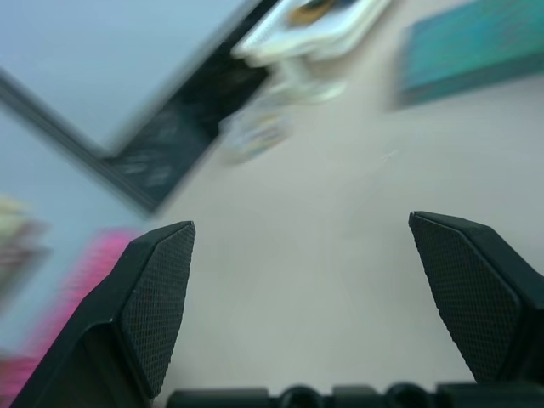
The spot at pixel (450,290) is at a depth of 8.4 cm.
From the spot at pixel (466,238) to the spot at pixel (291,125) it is 50.3 cm.
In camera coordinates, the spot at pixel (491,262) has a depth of 6.9 cm.
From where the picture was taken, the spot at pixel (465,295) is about 7.7 cm away.
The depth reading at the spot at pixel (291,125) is 55.8 cm.
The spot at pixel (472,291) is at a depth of 7.4 cm.
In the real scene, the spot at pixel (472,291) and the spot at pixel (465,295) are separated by 0.3 cm, point to point.
